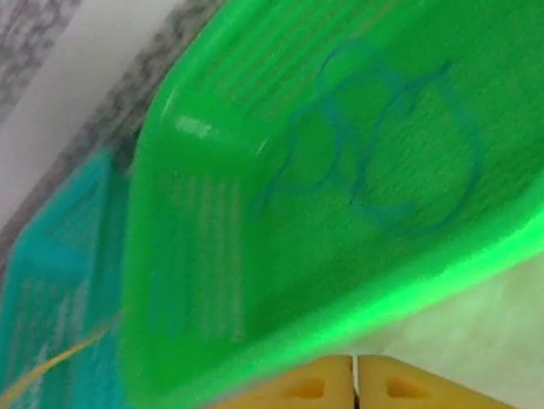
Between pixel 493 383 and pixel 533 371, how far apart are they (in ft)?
0.078

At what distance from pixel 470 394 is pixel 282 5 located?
399mm

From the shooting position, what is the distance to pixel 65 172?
741 millimetres

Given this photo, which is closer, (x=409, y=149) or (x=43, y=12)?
(x=409, y=149)

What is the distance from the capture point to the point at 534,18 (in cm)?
33.9

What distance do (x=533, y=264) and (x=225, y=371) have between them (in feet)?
0.537

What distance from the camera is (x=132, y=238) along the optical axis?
49.6cm

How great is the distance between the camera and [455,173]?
1.195 feet

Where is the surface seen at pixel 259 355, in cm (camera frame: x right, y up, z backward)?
(-0.5, -7.1, -31.7)

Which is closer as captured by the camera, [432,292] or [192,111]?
[432,292]

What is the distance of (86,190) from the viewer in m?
0.644

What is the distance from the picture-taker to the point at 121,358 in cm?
45.4

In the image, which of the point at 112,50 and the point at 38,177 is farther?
the point at 38,177

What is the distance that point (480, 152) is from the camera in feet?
1.155

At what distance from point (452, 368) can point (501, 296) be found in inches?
1.90

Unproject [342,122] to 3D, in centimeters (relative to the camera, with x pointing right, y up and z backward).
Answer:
(5.1, 6.0, -46.9)

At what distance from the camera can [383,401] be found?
7.8 cm
